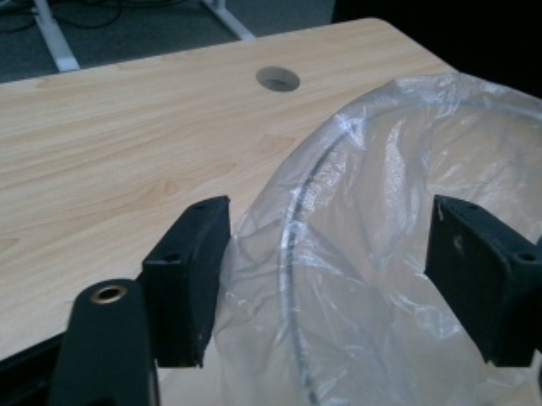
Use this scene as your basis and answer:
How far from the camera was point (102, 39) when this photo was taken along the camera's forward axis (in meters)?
1.562

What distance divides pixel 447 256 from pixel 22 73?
163.5 centimetres

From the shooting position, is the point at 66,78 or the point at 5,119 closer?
the point at 5,119

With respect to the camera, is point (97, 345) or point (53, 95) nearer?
point (97, 345)

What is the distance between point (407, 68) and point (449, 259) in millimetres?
453

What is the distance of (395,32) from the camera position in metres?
0.538

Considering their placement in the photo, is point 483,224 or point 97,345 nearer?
point 97,345

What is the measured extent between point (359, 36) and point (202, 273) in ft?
1.707

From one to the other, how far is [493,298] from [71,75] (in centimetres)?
40.6

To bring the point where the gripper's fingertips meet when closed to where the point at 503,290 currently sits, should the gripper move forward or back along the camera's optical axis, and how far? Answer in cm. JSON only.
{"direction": "back", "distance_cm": 4.7}

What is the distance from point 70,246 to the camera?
0.254 metres

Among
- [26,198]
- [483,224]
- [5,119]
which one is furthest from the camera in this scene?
[5,119]

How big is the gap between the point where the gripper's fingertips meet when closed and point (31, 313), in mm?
201

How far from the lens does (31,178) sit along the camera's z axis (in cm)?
28.4

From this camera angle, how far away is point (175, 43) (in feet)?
5.351

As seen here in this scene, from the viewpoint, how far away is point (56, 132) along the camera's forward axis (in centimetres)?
31.7

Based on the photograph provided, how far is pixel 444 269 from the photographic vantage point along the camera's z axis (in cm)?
8.8

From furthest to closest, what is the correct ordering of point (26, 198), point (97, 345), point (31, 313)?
point (26, 198), point (31, 313), point (97, 345)

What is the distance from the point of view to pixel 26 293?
0.231 m

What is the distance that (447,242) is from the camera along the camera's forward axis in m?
0.087

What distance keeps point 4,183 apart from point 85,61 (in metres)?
1.388

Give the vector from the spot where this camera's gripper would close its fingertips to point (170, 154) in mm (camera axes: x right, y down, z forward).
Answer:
(-102, -49, 205)

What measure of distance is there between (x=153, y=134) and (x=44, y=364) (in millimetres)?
289

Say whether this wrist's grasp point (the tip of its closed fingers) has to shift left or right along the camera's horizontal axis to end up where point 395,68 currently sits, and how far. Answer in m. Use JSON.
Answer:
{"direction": "right", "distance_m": 0.146}

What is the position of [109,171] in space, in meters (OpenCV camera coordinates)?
(-0.127, -0.025, 0.298)

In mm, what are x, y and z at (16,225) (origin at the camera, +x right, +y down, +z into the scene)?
(-171, 15, 258)

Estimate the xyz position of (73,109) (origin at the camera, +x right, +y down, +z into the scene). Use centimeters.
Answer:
(-17.4, -8.4, 33.7)
